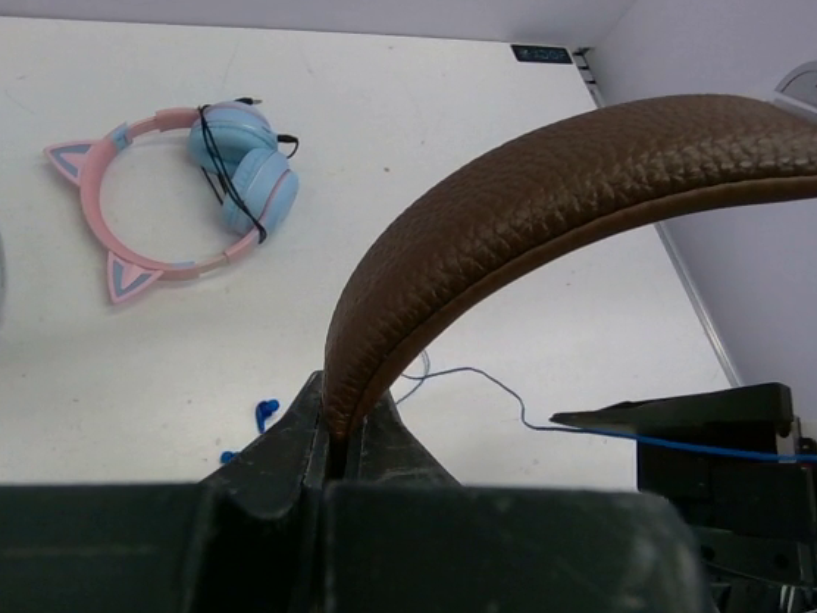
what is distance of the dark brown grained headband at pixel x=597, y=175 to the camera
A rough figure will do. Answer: 79 mm
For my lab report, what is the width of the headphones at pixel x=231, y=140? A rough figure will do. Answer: 196 mm
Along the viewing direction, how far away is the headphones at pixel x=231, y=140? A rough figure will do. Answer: 559 mm
